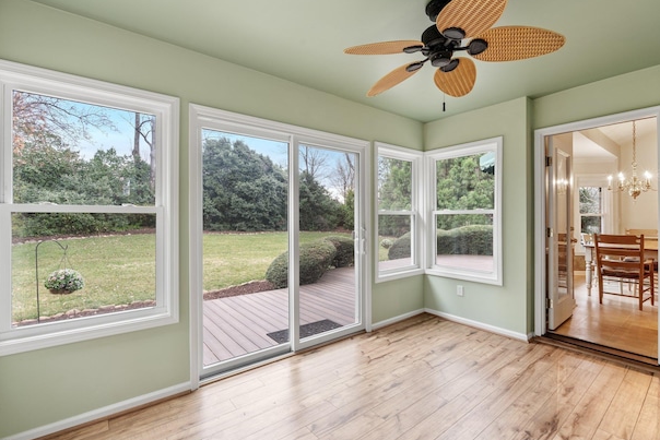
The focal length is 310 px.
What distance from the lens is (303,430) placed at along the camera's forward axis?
193 cm

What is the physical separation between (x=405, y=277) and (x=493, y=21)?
306 centimetres

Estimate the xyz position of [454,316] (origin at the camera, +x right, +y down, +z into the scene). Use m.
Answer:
(1.54, 1.20, 3.90)

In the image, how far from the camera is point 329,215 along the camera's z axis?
10.9 feet

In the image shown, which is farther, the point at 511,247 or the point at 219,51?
the point at 511,247

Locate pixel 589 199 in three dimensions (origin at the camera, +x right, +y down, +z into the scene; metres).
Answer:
(5.93, -0.48, 7.20)

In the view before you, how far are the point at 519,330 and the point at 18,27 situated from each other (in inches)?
186

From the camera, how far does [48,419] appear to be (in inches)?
73.2

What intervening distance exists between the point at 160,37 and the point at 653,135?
8840 millimetres

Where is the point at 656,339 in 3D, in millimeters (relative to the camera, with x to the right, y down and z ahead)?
(3313, 1210, 3218)

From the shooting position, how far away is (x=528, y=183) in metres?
3.31

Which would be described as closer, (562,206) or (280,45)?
(280,45)

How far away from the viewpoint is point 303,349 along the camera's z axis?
3047 millimetres

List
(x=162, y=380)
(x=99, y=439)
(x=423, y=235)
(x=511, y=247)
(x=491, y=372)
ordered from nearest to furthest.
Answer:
(x=99, y=439)
(x=162, y=380)
(x=491, y=372)
(x=511, y=247)
(x=423, y=235)

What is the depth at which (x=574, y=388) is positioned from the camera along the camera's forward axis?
240 cm

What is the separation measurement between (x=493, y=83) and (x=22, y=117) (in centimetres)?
362

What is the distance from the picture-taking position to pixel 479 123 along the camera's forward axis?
364 cm

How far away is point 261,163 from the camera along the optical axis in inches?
111

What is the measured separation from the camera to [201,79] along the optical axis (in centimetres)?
240

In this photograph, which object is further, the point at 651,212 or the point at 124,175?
the point at 651,212

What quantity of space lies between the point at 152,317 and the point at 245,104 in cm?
182

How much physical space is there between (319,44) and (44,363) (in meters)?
2.74

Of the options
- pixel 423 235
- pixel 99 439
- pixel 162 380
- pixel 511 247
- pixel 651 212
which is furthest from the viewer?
pixel 651 212
